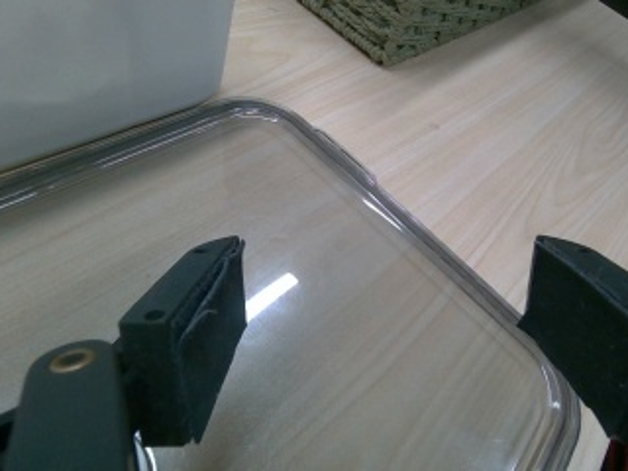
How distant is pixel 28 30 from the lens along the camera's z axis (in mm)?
126

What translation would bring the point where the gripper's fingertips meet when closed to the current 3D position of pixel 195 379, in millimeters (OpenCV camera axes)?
(-38, 17, -40)

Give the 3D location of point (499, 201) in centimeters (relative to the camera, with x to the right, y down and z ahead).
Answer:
(9.8, -1.8, 21.9)

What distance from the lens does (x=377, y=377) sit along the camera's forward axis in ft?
0.48

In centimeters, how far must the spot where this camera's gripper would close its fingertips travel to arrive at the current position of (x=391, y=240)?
7.3

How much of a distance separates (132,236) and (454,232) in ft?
0.45

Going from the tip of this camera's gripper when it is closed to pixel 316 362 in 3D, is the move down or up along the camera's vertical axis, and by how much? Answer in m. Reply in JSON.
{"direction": "down", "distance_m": 0.036}

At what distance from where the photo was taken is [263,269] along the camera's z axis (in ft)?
0.53

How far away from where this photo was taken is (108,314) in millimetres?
140

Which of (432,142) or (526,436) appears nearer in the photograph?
(526,436)

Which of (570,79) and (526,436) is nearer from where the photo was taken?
(526,436)

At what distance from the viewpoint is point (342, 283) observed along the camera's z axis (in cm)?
16.6

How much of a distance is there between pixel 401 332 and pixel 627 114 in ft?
0.96

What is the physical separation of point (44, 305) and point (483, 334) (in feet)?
0.51

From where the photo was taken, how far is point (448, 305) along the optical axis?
171 mm

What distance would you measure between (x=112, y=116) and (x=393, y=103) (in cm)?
14.8

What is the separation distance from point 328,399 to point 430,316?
54mm

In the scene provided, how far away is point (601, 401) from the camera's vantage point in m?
0.07

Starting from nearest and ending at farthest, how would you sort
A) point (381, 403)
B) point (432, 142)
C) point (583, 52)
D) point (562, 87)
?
point (381, 403)
point (432, 142)
point (562, 87)
point (583, 52)

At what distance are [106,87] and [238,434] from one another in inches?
5.01

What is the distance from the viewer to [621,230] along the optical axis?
0.23 meters

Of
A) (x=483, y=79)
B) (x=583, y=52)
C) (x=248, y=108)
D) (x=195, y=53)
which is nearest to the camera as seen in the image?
(x=195, y=53)

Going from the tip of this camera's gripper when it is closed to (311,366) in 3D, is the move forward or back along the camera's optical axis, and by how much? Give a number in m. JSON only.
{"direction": "forward", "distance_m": 0.032}

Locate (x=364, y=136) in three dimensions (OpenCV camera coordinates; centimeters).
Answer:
(2.7, -5.2, 22.2)

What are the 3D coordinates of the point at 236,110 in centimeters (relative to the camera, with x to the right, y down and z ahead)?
(-3.6, -5.9, 20.5)

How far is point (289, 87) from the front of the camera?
0.23 m

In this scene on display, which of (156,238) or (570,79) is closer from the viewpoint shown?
(156,238)
